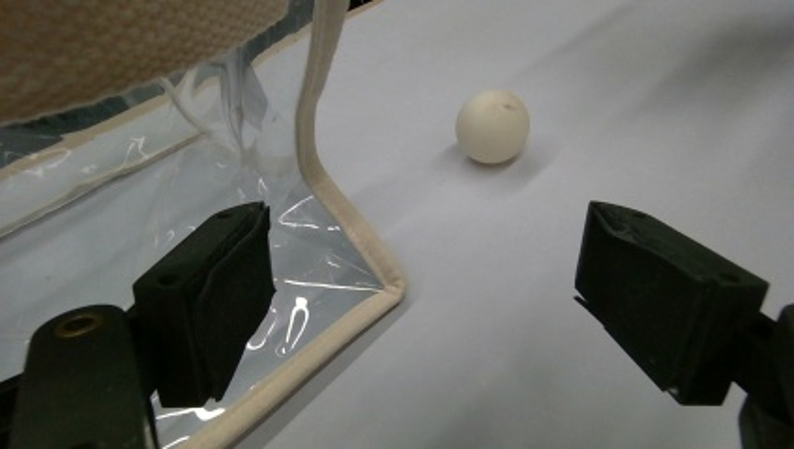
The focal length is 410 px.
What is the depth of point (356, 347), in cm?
16.5
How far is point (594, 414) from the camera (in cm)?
13.3
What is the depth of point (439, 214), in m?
0.214
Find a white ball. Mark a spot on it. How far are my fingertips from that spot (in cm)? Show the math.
Where the fingertips would meet: pixel (433, 232), depth ~ 11.2 cm
White ball: pixel (491, 126), depth ~ 21.1 cm
Forward = object depth - fingertip depth = 21.1 - 11.2 = 9.9 cm
Right of the fingertips ~ 3.9 cm
Down from the fingertips ~ -5.3 cm
Straight-line distance = sqrt(forward**2 + right**2 + down**2) = sqrt(9.9**2 + 3.9**2 + (-5.3)**2) = 11.9 cm
